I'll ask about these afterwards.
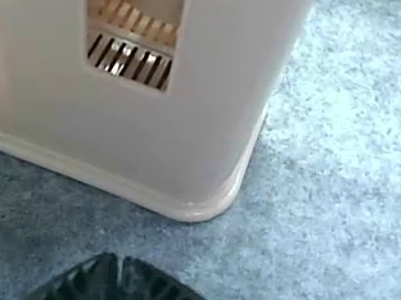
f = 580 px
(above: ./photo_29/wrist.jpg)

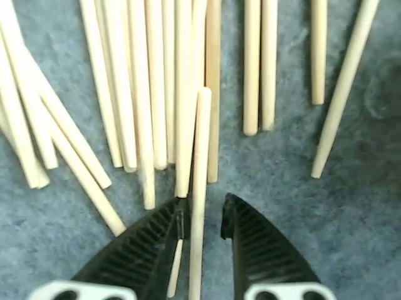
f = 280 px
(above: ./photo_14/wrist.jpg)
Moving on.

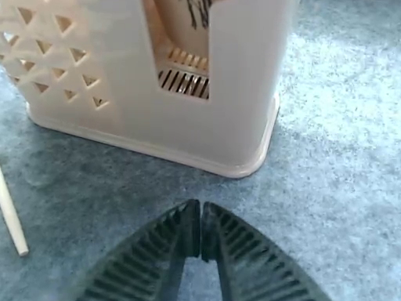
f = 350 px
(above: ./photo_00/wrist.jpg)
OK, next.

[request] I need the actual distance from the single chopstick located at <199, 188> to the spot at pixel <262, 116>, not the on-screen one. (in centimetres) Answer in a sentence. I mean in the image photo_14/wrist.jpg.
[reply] The straight-line distance between the single chopstick located at <199, 188> and the spot at pixel <262, 116> is 4.0 centimetres.
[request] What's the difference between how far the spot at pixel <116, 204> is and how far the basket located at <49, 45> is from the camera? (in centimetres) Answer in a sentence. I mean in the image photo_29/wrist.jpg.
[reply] Taking the basket located at <49, 45> as the reference, the spot at pixel <116, 204> is farther away by 4.3 centimetres.
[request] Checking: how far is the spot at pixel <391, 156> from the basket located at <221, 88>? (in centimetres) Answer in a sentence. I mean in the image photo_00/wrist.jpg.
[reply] The vector from the spot at pixel <391, 156> to the basket located at <221, 88> has a length of 11.8 centimetres.
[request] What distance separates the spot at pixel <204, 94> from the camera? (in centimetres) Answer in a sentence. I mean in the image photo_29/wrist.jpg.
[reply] Judging by eye, the spot at pixel <204, 94> is 14.1 centimetres from the camera.
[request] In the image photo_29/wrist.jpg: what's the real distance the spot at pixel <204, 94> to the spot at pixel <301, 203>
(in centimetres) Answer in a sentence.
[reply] The direct distance between the spot at pixel <204, 94> and the spot at pixel <301, 203> works out to 7.6 centimetres.
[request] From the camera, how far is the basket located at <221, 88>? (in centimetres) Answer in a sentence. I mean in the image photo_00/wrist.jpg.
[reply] The distance from the camera to the basket located at <221, 88> is 13.5 centimetres.
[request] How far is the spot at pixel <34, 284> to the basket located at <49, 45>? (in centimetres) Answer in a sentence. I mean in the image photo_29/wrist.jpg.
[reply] In the real scene, the spot at pixel <34, 284> and the basket located at <49, 45> are separated by 7.1 centimetres, point to point.
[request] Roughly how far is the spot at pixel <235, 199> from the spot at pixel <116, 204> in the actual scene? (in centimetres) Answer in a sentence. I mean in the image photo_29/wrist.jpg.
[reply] The distance from the spot at pixel <235, 199> to the spot at pixel <116, 204> is 4.1 centimetres.
